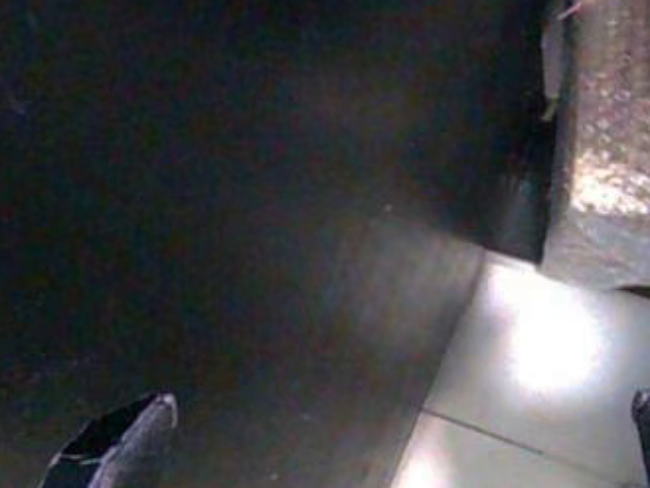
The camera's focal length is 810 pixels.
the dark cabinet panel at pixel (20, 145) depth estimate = 14 cm.
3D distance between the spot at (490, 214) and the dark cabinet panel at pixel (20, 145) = 53 cm.
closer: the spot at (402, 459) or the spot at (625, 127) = The spot at (625, 127).
